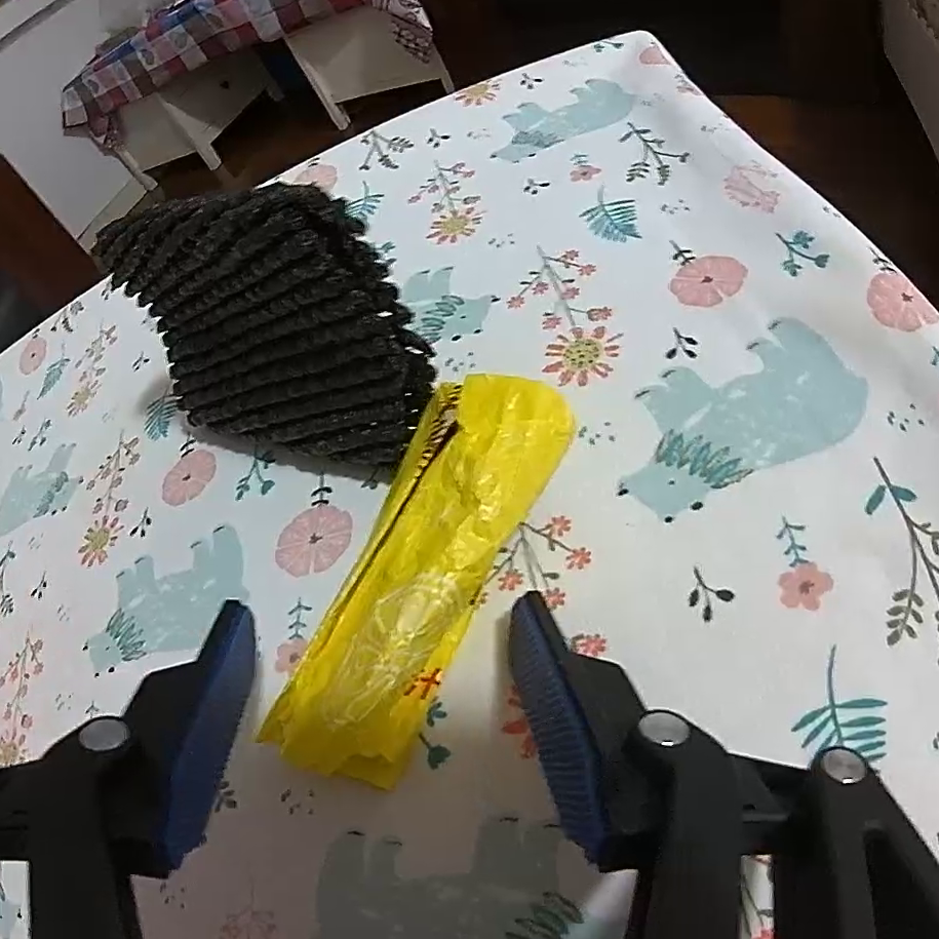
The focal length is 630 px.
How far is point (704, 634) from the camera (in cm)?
11.0
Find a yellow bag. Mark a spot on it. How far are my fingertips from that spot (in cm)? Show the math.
Where the fingertips would meet: pixel (390, 628), depth ≈ 12.9 cm
Yellow bag: pixel (442, 570), depth ≈ 11.7 cm
Ahead = object depth - fingertip depth = 11.7 - 12.9 = -1.2 cm
Right of the fingertips ≈ 1.0 cm
Down from the fingertips ≈ -1.5 cm
Distance = √(ahead² + right² + down²) = √((-1.2)² + 1.0² + (-1.5)²) = 2.2 cm
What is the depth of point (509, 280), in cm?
19.2
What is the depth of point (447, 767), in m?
0.118
